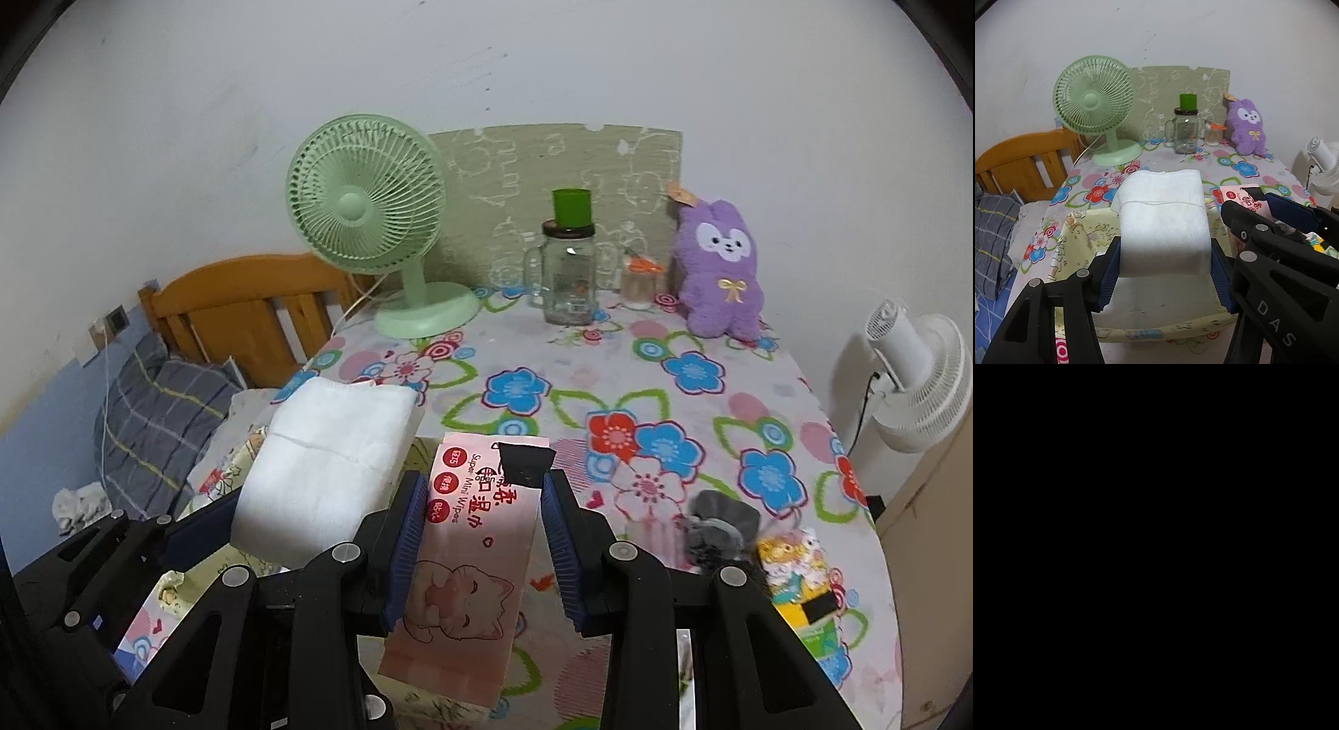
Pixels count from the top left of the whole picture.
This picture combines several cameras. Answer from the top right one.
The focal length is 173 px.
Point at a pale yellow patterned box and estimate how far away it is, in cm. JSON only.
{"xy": [1078, 232], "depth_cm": 20.9}
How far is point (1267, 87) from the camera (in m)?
0.49
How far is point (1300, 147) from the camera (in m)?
0.66
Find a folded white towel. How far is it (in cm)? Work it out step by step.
Position in the image: (1162, 218)
Opposite edges: (1119, 224), (1208, 221)
Size in the image = √((1208 − 1119)² + (224 − 221)²) = 89 px
True size ≈ 6.0 cm
Distance from the camera = focal length × true size ÷ size in the image = 173 × 6.0 ÷ 89 = 11.7 cm
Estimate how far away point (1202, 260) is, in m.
0.10
